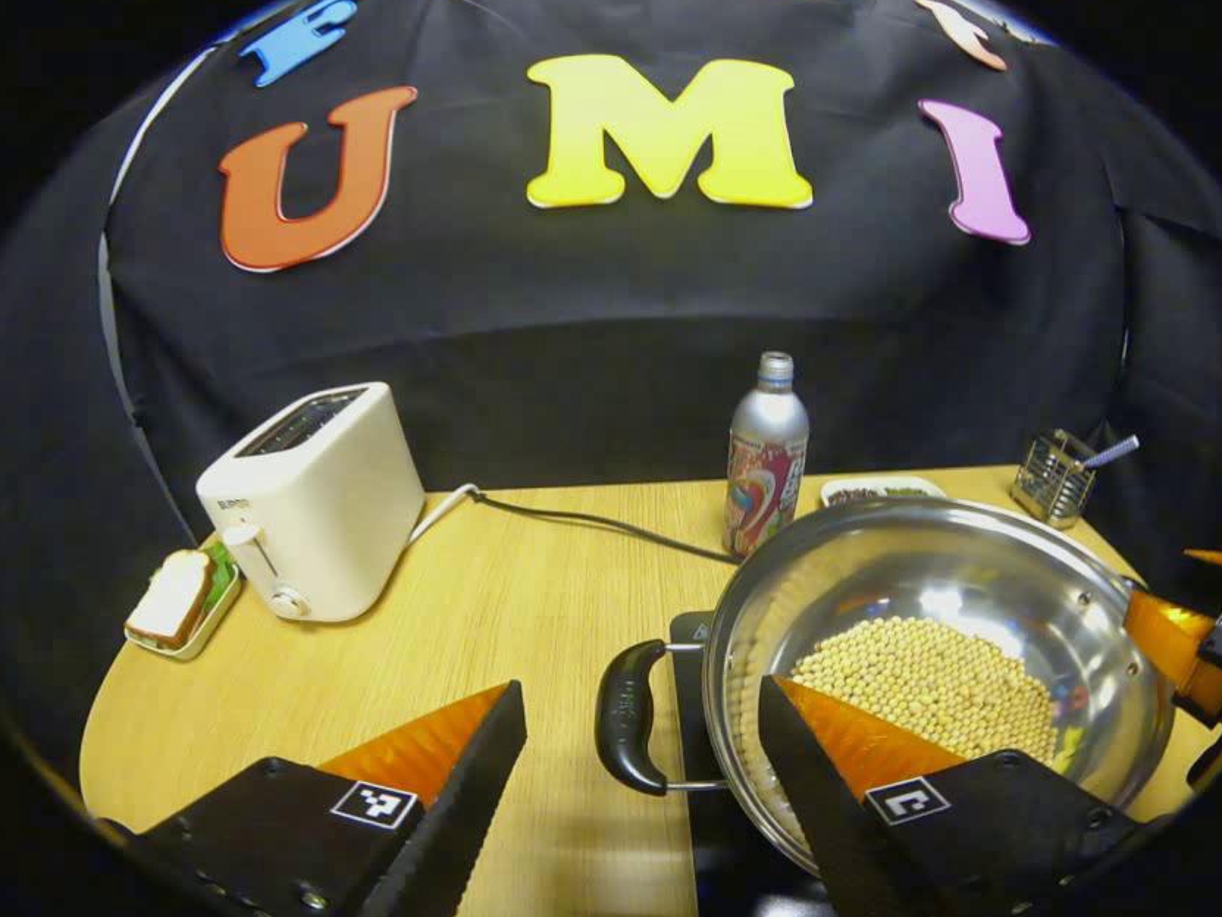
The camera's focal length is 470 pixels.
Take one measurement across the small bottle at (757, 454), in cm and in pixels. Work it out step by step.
Actual size ≈ 5.7 cm
Edge pixels: (728, 452), (804, 458)
Size in pixels = √((804 − 728)² + (458 − 452)²) = 76 px
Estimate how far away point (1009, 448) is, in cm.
62.0
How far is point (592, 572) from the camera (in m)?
0.380
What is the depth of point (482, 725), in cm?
11.2
